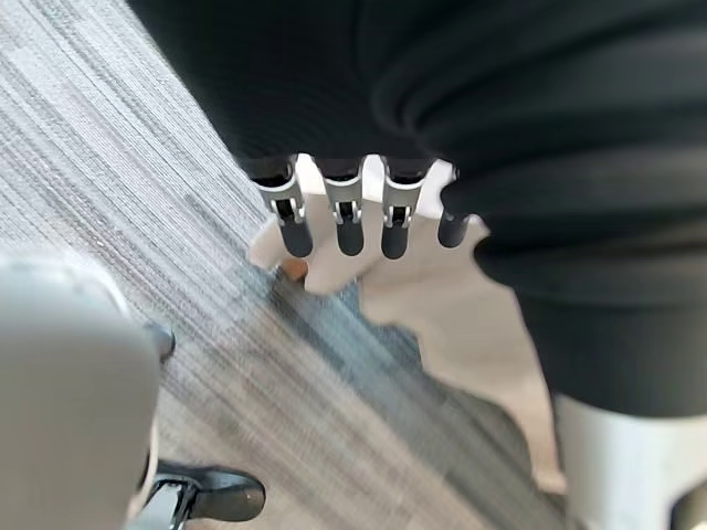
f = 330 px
(1) The spot at pixel column 28, row 446: how much farther than the spot at pixel column 355, row 96? In inches, please. Reply in plain English.
Solution: That's about 3.4 inches.
(2) Give me the difference in range between the spot at pixel column 44, row 146 and the spot at pixel column 515, row 290, the first being farther. In inches, please. Reply in plain English.
Solution: I'd say 16.6 inches.
(3) hey which is further back, the spot at pixel column 23, row 350 or the spot at pixel column 517, row 281
Reply in plain English.
Solution: The spot at pixel column 23, row 350.
(4) Distance from the spot at pixel column 515, row 290 to the spot at pixel column 355, row 96? In inches, please. Reply in plain English.
Solution: roughly 2.0 inches
(5) How far is the spot at pixel column 23, row 350 away from the spot at pixel column 28, row 446? In inches, please. Reply in plain English.
Solution: About 1.7 inches.
(6) I need to know: is the spot at pixel column 492, row 240 over 5 inches from the camera?
Solution: No
